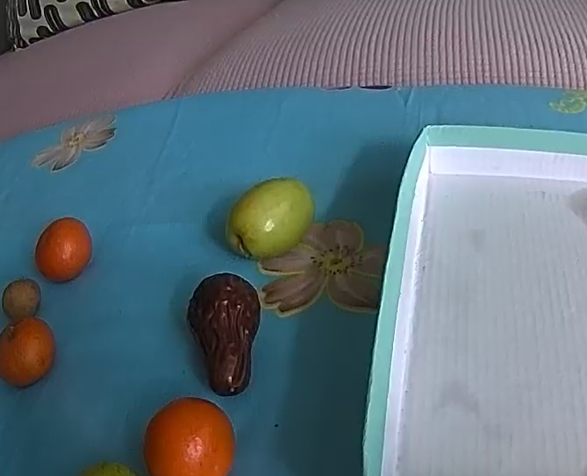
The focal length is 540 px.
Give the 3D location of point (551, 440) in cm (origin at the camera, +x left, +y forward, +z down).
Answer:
(-9.3, 16.8, 7.2)

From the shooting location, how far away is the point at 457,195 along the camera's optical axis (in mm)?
290

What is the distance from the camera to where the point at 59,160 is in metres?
0.450

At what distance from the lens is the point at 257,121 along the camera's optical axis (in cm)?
40.7

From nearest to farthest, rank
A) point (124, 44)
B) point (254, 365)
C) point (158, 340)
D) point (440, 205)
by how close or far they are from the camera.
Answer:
point (254, 365) < point (158, 340) < point (440, 205) < point (124, 44)

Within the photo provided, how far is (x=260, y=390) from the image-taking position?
0.220m

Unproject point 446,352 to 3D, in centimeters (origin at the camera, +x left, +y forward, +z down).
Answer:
(-6.2, 21.0, 4.7)

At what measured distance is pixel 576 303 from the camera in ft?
0.706

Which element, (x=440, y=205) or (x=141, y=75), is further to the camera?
(x=141, y=75)

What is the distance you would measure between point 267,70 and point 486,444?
44.3 centimetres

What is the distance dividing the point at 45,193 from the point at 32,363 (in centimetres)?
20.4

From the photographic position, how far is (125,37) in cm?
75.0

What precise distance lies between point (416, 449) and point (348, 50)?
0.423 metres

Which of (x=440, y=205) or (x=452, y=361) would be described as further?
(x=440, y=205)

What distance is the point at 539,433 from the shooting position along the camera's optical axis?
17.2cm

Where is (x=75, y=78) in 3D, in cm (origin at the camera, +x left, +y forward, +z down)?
(29.7, 66.0, -22.3)

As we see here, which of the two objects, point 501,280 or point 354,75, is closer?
point 501,280

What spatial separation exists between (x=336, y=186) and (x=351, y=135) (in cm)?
5.9

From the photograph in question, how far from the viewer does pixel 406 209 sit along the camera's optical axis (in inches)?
9.59

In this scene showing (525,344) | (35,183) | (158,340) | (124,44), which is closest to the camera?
(525,344)

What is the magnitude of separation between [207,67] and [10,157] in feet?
0.749

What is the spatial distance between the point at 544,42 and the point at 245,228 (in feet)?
1.217

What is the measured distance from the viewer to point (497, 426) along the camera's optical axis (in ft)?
0.585
